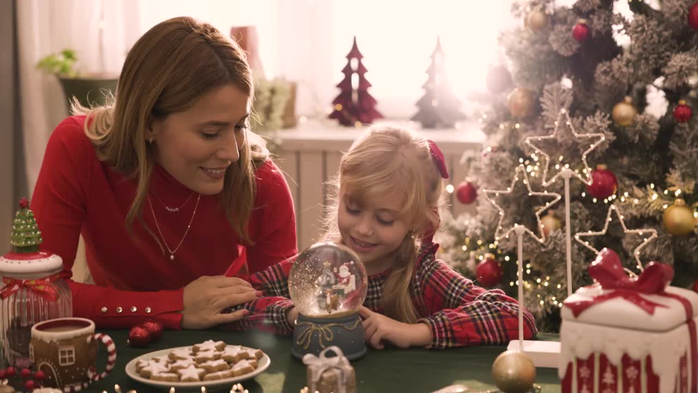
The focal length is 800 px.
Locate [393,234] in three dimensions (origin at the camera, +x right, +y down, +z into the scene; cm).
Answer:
(9, 8, 165)

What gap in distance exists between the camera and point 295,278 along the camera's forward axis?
4.60ft

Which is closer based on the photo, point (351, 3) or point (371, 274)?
point (371, 274)

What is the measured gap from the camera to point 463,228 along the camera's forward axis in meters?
2.92

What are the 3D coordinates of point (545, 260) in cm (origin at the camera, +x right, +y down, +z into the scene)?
(64, 21, 262)

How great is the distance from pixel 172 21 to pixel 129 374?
34.0 inches

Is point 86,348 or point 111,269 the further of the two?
point 111,269

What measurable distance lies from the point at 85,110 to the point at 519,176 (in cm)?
140

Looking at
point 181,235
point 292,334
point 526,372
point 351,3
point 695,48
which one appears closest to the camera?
point 526,372

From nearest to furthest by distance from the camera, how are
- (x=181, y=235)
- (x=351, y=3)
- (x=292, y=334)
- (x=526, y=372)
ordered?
(x=526, y=372), (x=292, y=334), (x=181, y=235), (x=351, y=3)

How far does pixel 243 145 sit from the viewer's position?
187 cm

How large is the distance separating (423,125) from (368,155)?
6.71ft

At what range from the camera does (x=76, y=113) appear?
2.07 metres

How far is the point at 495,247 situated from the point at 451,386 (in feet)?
5.28

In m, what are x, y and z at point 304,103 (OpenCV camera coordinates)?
(-0.22, -0.46, 3.93)

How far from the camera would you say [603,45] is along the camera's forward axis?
8.45 feet

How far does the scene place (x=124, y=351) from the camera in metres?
1.44

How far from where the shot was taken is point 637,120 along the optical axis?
8.00 ft

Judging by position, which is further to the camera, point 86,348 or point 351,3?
point 351,3

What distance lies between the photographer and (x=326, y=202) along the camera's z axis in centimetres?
364

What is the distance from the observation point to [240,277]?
70.0 inches

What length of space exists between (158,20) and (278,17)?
0.60m

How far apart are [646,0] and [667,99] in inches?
12.6
